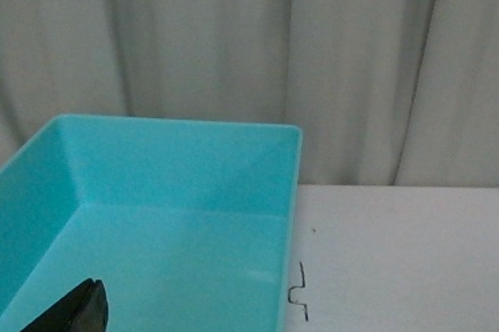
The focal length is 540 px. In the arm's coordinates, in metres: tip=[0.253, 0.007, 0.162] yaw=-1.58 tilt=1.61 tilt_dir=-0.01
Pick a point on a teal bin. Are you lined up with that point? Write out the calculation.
Teal bin: pixel (149, 324)
Where the gripper would land if it went straight down: below the image
Gap right in the image ≈ -0.094 m
Gap up in the image ≈ 0.237 m
Image right, in the arm's axes = (cos(yaw), sin(yaw)) = (cos(-1.58), sin(-1.58)) = (-0.009, -1.000)
Image up, in the arm's axes = (-sin(yaw), cos(yaw)) = (1.000, -0.009)
Move = gap right · image right + gap up · image up = -0.094 · (-0.009, -1.000) + 0.237 · (1.000, -0.009) = (0.238, 0.092) m
Target = tip + move = (0.253, 0.007) + (0.238, 0.092) = (0.491, 0.099) m
Length of the move = √(0.238² + 0.092²) = 0.255 m
Lined up (within 0.02 m)? 0.255 ≥ 0.02, so no
